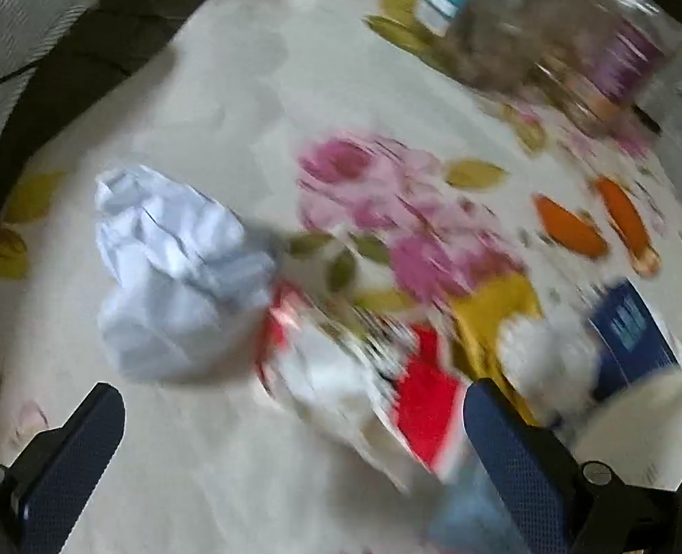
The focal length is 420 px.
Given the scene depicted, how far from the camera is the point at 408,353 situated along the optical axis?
0.157 m

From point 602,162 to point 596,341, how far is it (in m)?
0.200

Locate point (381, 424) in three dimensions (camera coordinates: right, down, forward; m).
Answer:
(0.016, 0.056, 0.154)

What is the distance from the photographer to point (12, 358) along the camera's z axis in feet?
0.533

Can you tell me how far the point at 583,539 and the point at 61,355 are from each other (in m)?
0.214

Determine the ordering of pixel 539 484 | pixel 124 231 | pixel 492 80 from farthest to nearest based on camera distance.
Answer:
pixel 492 80 → pixel 124 231 → pixel 539 484

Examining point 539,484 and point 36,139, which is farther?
point 36,139

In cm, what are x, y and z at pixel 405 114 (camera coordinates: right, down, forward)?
(4.6, -11.0, 27.0)

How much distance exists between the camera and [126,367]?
0.144 meters

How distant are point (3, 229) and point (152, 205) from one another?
0.410 ft

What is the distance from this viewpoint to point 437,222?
0.801ft

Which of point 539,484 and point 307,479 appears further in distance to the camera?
point 307,479

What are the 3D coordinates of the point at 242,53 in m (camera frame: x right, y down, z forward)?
(-0.068, -0.163, 0.271)

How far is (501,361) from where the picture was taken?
18.7 centimetres

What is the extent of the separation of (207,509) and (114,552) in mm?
52

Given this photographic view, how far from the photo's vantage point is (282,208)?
0.743 ft

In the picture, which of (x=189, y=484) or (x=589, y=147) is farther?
(x=589, y=147)

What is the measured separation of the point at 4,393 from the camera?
0.508ft

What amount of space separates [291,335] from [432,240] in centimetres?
11.8

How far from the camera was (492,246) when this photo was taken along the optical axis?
0.815 feet

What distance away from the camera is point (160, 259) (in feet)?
0.439

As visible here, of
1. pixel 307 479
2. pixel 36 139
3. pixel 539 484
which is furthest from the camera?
pixel 36 139

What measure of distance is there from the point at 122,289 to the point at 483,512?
155mm
